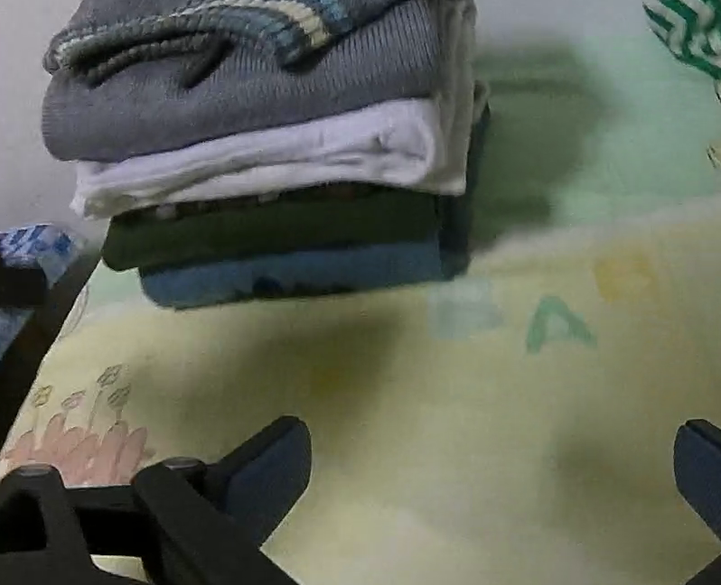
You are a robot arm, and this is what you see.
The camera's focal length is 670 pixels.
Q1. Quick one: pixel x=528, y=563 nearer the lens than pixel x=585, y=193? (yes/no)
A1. yes

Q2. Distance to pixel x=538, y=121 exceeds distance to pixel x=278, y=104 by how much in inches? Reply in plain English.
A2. Something like 6.0 inches.

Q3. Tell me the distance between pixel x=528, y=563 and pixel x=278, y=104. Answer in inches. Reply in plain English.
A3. Roughly 8.5 inches in a straight line.

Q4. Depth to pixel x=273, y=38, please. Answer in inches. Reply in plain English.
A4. Estimated at 10.7 inches.

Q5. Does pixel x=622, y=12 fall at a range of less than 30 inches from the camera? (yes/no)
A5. yes

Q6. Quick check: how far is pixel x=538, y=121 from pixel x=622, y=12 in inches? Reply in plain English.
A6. 5.3 inches or so.

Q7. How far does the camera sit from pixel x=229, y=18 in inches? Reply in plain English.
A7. The camera is 11.0 inches from pixel x=229, y=18.

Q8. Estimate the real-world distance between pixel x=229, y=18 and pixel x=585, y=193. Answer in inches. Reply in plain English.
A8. Close to 8.8 inches.

